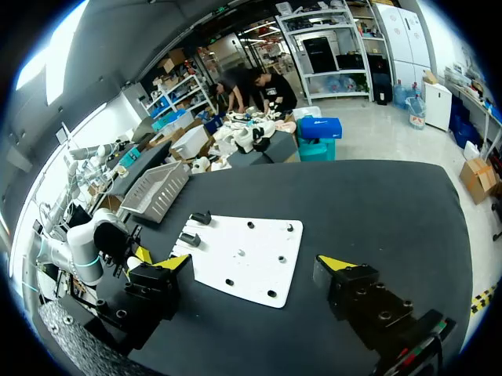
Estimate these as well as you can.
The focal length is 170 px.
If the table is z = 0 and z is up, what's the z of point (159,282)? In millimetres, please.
219
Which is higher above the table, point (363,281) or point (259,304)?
point (363,281)
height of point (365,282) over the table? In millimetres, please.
184
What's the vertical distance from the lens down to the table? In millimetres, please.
268
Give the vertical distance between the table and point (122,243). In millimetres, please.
132
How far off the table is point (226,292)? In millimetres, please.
0
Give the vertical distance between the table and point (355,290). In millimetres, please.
185
